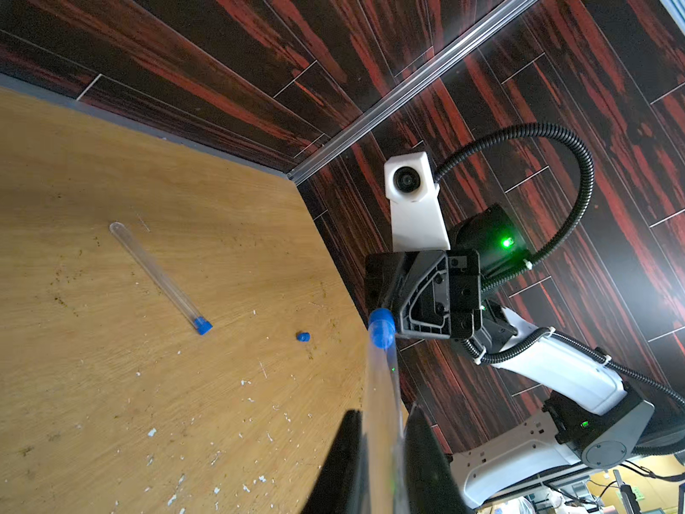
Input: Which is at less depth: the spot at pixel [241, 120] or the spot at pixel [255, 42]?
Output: The spot at pixel [255, 42].
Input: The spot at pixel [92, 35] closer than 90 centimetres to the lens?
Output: Yes.
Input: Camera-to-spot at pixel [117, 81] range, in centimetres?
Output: About 43.2 centimetres.
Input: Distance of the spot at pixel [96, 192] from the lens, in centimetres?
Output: About 39.0 centimetres.
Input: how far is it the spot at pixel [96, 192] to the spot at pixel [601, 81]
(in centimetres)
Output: About 93.7 centimetres.
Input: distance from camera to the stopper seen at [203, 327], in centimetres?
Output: About 40.1 centimetres.
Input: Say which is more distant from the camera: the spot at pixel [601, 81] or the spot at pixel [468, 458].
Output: The spot at pixel [601, 81].
